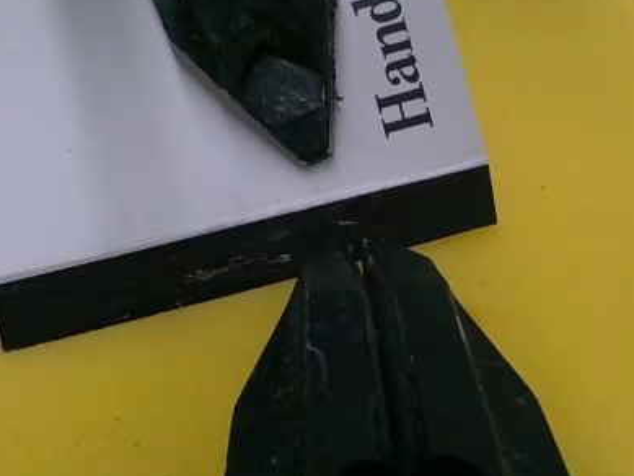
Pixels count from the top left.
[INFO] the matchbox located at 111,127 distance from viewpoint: 10.0 cm
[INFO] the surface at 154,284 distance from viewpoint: 9.8 cm
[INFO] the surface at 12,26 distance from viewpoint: 10.2 cm
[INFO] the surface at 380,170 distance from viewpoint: 10.4 cm
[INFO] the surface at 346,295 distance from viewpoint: 8.4 cm
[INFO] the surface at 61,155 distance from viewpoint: 9.9 cm
